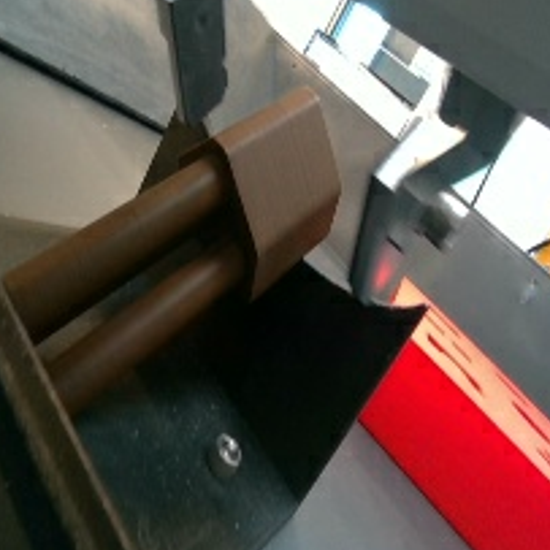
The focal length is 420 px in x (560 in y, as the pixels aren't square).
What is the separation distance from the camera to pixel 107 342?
109 millimetres

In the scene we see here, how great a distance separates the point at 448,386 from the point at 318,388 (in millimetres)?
122

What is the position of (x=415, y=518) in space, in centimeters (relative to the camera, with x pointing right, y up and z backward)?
(7.2, -9.3, -21.9)

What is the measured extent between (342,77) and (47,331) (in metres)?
2.416

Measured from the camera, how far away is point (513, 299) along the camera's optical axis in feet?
1.673

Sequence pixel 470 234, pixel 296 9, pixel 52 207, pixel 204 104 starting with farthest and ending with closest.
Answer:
pixel 296 9
pixel 470 234
pixel 52 207
pixel 204 104

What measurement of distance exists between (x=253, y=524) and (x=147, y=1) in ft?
1.284

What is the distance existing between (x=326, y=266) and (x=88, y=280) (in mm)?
412

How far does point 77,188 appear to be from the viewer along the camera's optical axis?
8.43 inches

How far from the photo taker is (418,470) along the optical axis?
9.66 inches

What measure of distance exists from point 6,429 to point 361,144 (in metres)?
0.555

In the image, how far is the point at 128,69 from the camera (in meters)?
0.368

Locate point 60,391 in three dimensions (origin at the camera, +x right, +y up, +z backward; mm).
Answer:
(-53, -22, -103)

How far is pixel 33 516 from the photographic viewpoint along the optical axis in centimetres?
9.4

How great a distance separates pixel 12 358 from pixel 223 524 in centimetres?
7.2

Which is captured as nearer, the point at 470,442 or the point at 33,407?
the point at 33,407

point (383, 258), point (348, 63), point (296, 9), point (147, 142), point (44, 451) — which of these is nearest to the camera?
point (44, 451)

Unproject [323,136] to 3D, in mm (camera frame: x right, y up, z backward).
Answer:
(16, 35, -141)

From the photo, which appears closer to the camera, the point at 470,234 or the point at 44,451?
the point at 44,451

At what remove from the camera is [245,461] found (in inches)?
5.71

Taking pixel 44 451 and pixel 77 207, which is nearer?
pixel 44 451

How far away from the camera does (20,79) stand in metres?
0.262

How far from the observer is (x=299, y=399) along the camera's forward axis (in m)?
0.151
